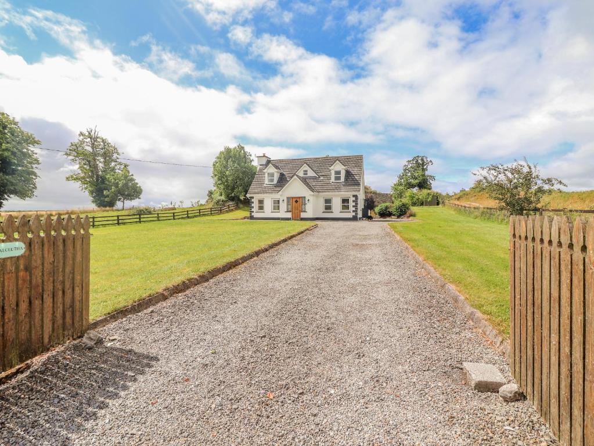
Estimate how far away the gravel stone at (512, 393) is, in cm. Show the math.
Endpoints: (498, 393), (522, 393)
Real size ≈ 25.5 cm
Size in pixels = 522 − 498 = 24 px
Focal length ≈ 300 px
Distance = focal length × real size ÷ size in pixels = 300 × 25.5 ÷ 24 = 318.8 cm
